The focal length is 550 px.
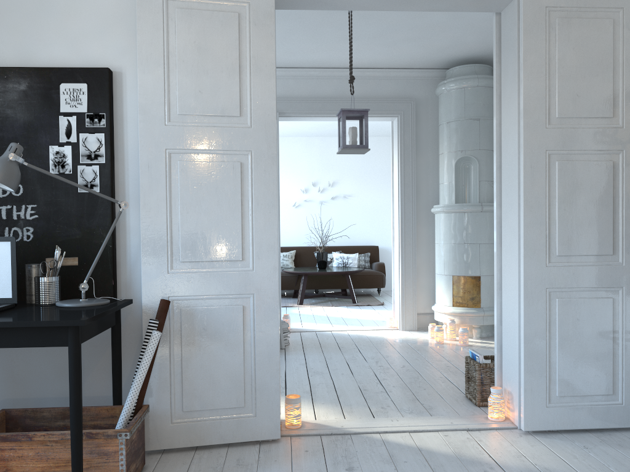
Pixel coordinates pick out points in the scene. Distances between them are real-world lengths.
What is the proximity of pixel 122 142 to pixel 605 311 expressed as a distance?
2652 mm

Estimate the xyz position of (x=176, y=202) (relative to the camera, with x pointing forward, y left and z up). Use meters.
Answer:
(2.66, 0.67, 0.21)

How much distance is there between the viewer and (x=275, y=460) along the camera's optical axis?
101 inches

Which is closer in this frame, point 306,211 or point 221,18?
point 221,18

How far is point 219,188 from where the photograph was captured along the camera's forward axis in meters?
2.70

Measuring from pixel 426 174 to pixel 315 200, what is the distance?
4.09 meters

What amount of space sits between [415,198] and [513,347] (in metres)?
3.08

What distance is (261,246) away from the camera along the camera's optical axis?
275 centimetres

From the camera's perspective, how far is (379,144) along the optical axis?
390 inches

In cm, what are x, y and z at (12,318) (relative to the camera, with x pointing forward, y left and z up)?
(208, 115, -28)

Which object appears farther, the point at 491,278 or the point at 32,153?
the point at 491,278

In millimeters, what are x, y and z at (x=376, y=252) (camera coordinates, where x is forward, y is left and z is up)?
(9695, -1099, -123)

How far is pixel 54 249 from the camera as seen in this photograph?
2716mm

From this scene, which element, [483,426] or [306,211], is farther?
[306,211]

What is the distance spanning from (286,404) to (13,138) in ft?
6.39

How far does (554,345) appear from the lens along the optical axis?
2.86m

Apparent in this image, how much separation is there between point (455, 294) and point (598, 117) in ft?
9.34

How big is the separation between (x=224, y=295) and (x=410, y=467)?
3.91 ft

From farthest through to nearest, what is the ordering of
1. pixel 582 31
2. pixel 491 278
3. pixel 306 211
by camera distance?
pixel 306 211, pixel 491 278, pixel 582 31

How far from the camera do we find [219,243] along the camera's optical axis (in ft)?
8.87

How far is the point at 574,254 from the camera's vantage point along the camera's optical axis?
2848mm

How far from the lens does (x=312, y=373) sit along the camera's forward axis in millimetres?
4160

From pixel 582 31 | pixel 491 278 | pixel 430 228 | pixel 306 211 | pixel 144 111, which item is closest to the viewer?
pixel 144 111
